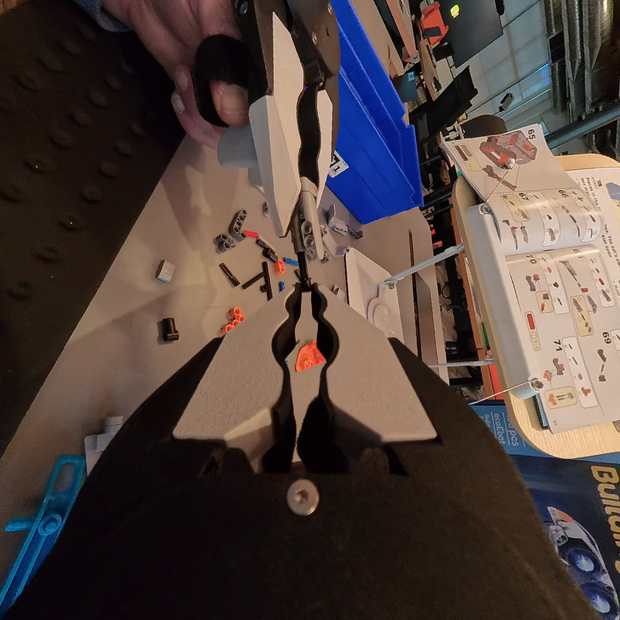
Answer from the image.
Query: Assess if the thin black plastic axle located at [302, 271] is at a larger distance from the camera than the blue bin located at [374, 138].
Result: No
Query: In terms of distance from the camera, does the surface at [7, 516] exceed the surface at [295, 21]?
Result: No
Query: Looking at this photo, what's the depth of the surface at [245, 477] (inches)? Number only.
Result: 2.0
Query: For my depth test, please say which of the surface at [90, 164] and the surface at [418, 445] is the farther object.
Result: surface at [90, 164]
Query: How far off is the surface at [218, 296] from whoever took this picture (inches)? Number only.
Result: 8.9
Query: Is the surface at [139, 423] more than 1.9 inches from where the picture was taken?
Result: Yes
